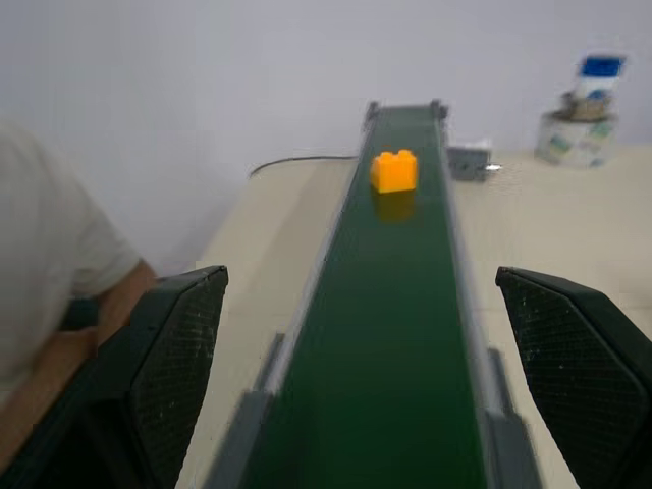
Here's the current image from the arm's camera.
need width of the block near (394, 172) 3.9 centimeters
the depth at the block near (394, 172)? 33.1 centimeters
